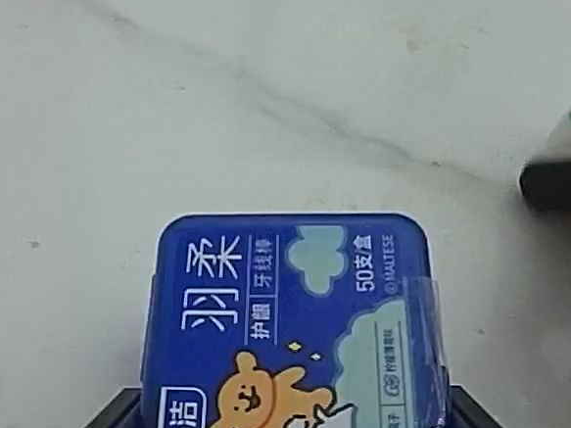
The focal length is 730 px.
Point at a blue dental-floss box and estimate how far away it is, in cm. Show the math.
Pixel: (294, 402)
Opposite edges: (140, 417), (447, 419)
Span in pixels = sqrt((447 - 140)^2 + (419 - 417)^2) = 307 px
Physical span: about 5.4 cm
Distance = focal length * physical span / span in pixels = 730 * 5.4 / 307 = 12.8 cm
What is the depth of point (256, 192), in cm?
22.7
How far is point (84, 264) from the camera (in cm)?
20.3
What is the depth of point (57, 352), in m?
0.19
